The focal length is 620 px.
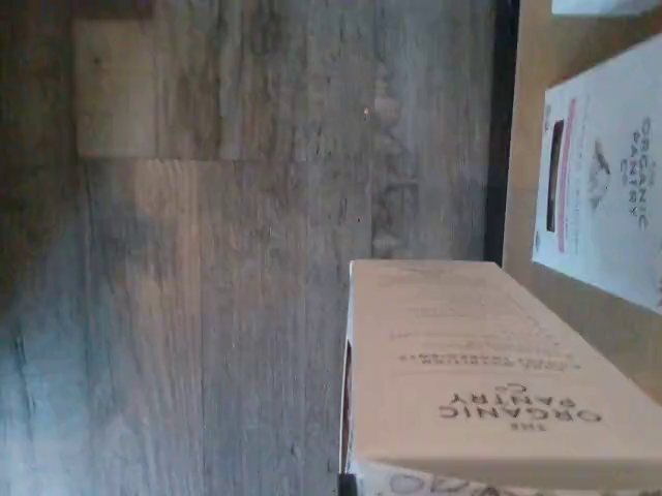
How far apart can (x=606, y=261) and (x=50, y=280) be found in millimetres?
428

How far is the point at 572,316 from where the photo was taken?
1.502 feet

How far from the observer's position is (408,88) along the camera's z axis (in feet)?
1.651

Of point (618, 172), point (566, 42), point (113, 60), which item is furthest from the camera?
point (113, 60)

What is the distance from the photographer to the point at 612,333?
45.7 centimetres

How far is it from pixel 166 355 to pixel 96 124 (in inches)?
7.81

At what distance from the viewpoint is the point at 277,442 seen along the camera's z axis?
543 millimetres

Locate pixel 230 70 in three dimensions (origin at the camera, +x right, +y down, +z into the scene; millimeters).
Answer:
(-88, -151, 500)

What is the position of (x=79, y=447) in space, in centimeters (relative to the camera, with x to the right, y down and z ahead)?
(-22.6, 16.3, 54.5)

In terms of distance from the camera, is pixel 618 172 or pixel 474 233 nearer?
pixel 618 172

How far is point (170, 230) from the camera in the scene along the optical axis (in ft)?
1.696

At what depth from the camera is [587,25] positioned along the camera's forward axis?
0.426m

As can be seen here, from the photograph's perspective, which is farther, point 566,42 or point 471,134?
point 471,134

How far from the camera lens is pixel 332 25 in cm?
49.6

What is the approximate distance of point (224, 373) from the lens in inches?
21.03

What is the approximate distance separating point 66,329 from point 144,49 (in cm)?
24.0

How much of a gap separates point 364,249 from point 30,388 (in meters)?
0.309

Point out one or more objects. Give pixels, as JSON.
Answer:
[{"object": "box", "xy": [497, 373]}]
